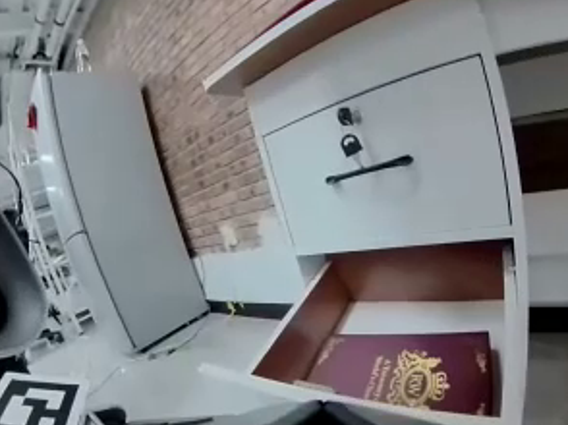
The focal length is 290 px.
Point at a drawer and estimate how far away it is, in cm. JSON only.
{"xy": [426, 128], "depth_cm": 28.2}
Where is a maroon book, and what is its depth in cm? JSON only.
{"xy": [443, 371], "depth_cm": 29.3}
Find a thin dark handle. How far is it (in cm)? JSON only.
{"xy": [404, 159], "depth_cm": 29.4}
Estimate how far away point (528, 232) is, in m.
0.593
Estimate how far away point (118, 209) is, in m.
1.274
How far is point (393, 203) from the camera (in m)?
0.332
